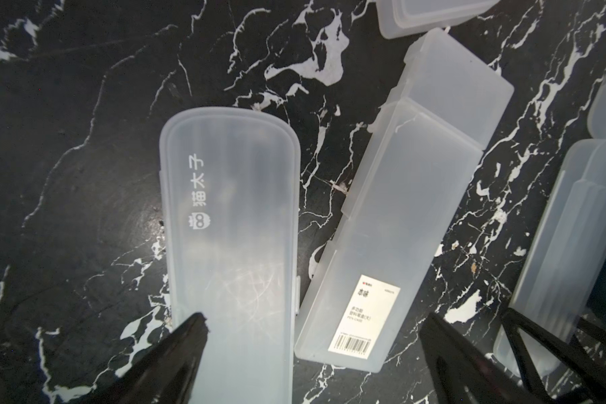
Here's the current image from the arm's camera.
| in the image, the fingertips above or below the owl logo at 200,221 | Below |
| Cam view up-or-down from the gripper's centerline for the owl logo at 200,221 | Up |
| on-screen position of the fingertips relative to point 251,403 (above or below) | Above |
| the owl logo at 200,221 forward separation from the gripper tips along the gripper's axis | 4.6 cm |
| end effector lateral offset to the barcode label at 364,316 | Right 3.3 cm |
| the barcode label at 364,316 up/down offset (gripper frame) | Down 4.9 cm |
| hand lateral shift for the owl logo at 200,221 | Left 6.5 cm |
